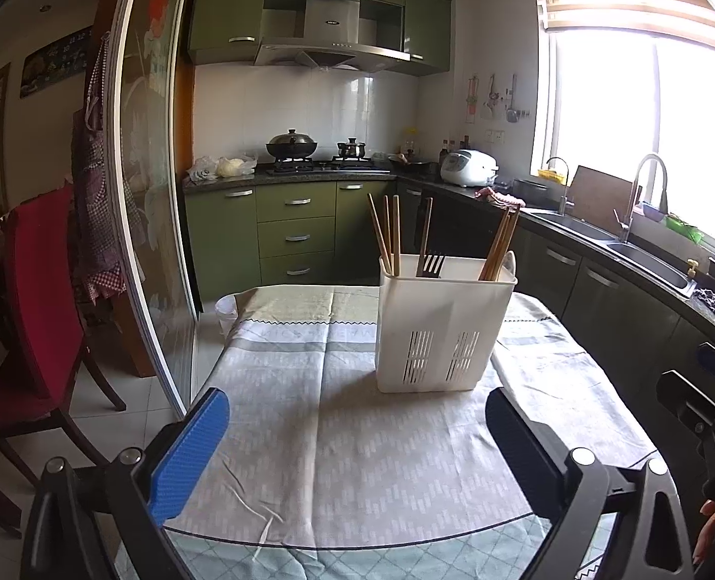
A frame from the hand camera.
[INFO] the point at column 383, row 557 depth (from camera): 184 millimetres
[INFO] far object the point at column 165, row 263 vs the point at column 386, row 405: The point at column 165, row 263
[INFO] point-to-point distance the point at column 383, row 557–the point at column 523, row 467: 203 millimetres
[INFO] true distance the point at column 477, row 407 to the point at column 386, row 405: 114 millimetres
